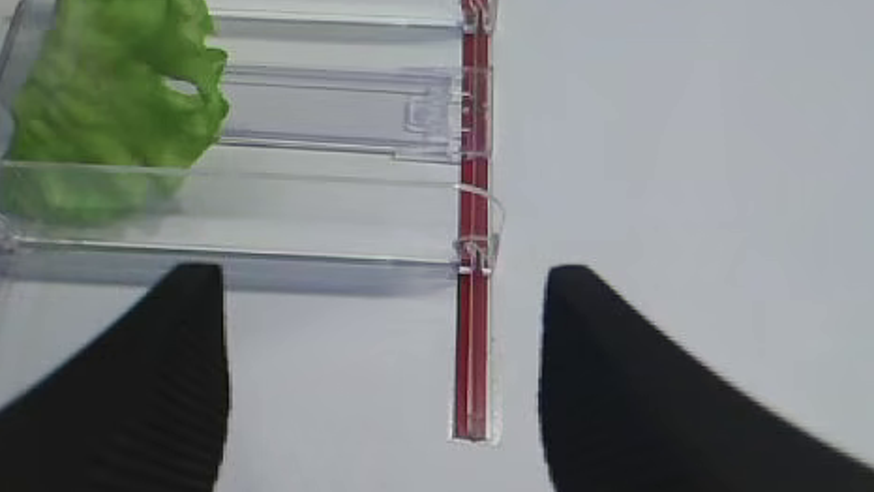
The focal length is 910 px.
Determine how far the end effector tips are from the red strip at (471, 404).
Close to 18.1 cm.
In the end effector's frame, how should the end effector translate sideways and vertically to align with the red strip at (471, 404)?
Move the gripper 2.7 cm to the right and 12.1 cm down.
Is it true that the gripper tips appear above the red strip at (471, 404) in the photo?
Yes.
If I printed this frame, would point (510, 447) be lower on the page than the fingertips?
Yes.
